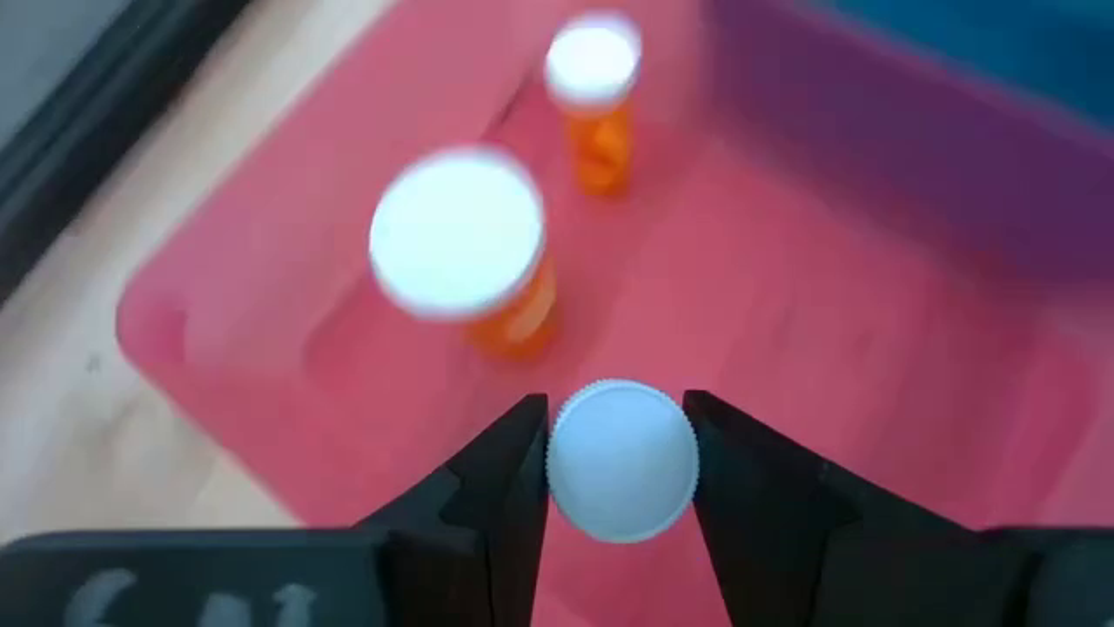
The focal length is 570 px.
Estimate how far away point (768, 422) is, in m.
0.190
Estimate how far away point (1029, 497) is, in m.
0.177
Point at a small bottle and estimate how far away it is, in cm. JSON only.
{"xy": [622, 460], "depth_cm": 9.2}
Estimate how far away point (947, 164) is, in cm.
16.5
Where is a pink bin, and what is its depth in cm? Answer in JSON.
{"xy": [836, 296], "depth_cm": 19.9}
